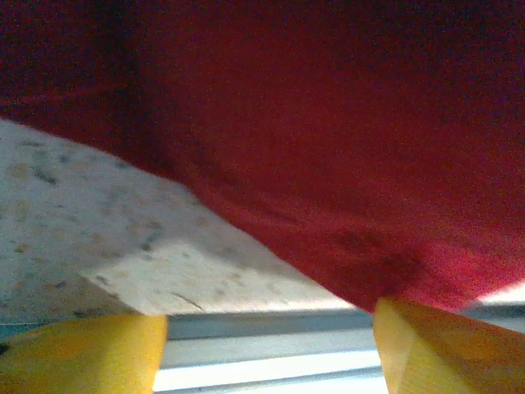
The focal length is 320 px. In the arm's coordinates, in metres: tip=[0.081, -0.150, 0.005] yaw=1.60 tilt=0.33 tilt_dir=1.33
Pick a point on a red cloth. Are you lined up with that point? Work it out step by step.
Red cloth: at (350, 131)
Where the gripper would land: (266, 313)
Offset right in the picture ≈ 0.015 m
Offset up in the picture ≈ 0.057 m
Picture right, in the arm's axes = (cos(yaw), sin(yaw)) = (cos(1.60), sin(1.60)) = (-0.029, 1.000)
Picture up, in the arm's axes = (-sin(yaw), cos(yaw)) = (-1.000, -0.029)
Move = offset right * picture right + offset up * picture up = 0.015 * (-0.029, 1.000) + 0.057 * (-1.000, -0.029) = (-0.057, 0.013) m
New position = tip + move = (0.081, -0.150) + (-0.057, 0.013) = (0.024, -0.137) m
Length of the move = sqrt((-0.057)^2 + 0.013^2) = 0.058 m
Lined up (within 0.02 m)? 0.058 >= 0.02, so no
